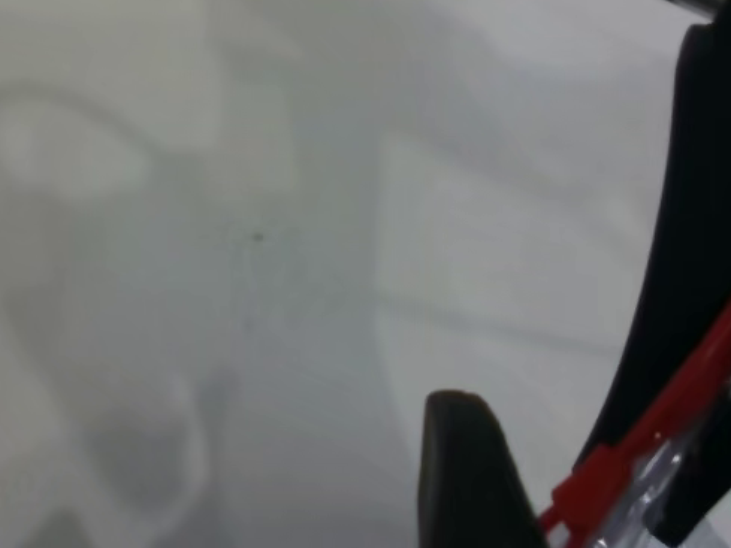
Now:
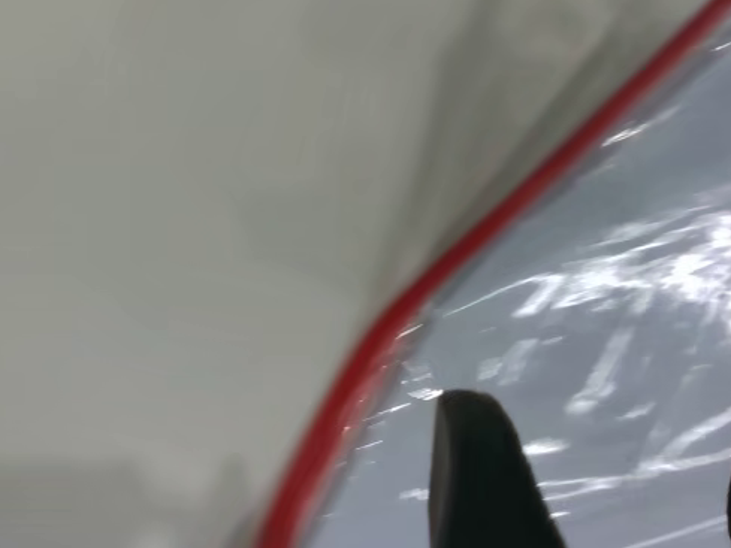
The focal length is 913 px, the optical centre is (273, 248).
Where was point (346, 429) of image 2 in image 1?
out of view
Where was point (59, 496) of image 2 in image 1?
out of view
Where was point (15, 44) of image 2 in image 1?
out of view
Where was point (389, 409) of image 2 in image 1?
out of view
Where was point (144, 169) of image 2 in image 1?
out of view
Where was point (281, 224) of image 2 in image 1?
out of view
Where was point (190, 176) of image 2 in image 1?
out of view
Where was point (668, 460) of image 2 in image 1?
out of view
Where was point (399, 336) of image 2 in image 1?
out of view
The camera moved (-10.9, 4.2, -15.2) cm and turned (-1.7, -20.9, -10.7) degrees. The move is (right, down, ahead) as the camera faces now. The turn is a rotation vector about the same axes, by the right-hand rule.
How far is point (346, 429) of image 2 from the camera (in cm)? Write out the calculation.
Match in image 1: out of view, so can't triangulate
Estimated depth: about 34.3 cm
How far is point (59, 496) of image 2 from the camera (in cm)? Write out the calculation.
Match in image 1: out of view, so can't triangulate
Estimated depth: about 31.5 cm
